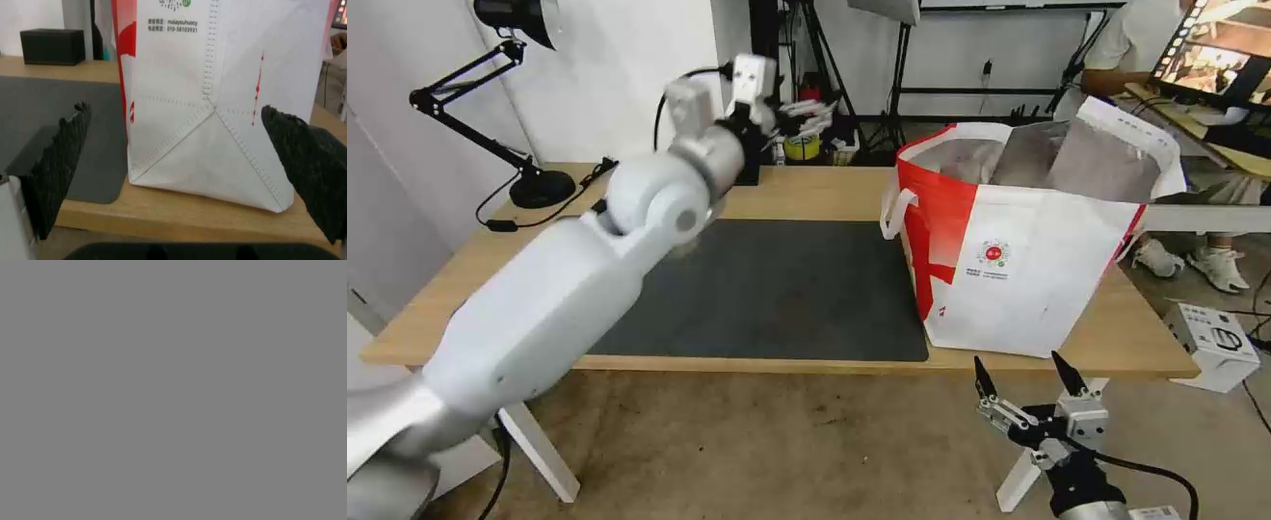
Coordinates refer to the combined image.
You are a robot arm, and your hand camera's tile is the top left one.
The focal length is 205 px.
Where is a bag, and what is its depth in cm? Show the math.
Position in the image: (208, 85)
Endpoints: (124, 86), (316, 86)
Span in pixels = 316 − 124 = 192 px
Actual span ≈ 21.4 cm
Distance = focal length × actual span / span in pixels = 205 × 21.4 / 192 = 22.8 cm
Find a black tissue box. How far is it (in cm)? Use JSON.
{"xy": [52, 45], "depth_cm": 76.3}
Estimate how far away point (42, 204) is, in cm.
7.8
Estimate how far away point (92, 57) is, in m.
1.065
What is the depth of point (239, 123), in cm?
22.2
